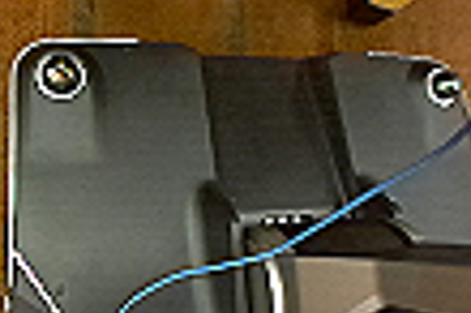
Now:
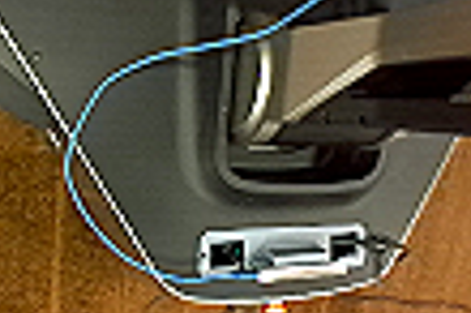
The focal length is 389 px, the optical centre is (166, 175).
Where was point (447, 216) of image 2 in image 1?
out of view
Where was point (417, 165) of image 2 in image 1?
out of view
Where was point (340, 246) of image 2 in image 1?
out of view
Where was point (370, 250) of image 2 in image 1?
out of view
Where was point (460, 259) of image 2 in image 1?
out of view
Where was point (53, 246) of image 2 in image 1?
out of view
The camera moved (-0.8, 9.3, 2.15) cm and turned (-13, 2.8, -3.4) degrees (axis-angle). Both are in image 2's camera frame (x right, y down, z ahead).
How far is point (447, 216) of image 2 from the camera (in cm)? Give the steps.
In image 1: out of view, so can't triangulate
Depth ≈ 99.6 cm
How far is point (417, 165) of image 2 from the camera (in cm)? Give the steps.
In image 1: out of view, so can't triangulate
Depth ≈ 51.4 cm
